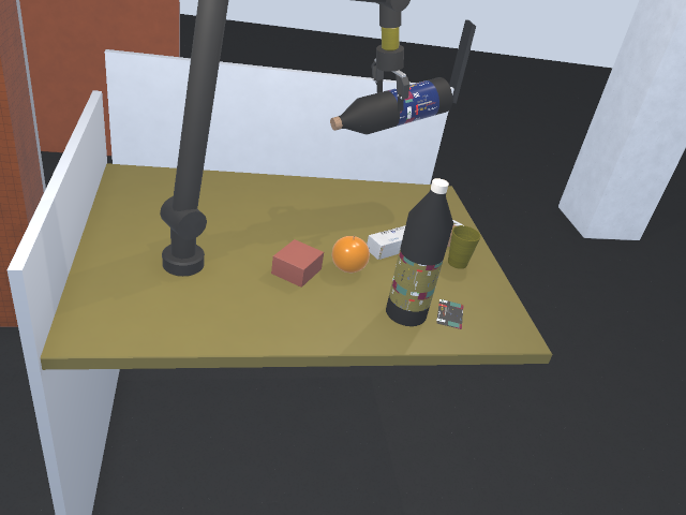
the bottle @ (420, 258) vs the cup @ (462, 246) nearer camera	the bottle
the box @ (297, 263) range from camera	1.30 meters
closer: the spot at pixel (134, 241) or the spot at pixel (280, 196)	the spot at pixel (134, 241)
